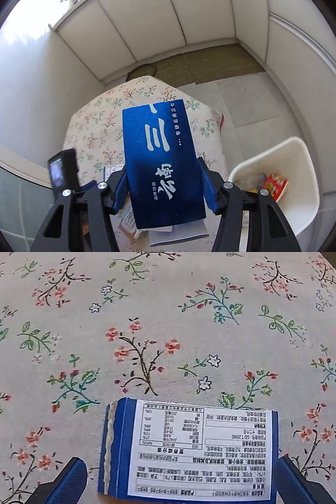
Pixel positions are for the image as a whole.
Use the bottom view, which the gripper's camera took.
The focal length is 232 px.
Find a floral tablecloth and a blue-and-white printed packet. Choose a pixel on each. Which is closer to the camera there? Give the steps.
Floral tablecloth: pixel (144, 302), depth ≈ 16.7 cm
Blue-and-white printed packet: pixel (193, 451), depth ≈ 12.2 cm
Depths: 12.2 < 16.7
Closer: blue-and-white printed packet
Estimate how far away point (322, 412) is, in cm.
15.2
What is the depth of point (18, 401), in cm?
14.0
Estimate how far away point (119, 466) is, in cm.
11.8
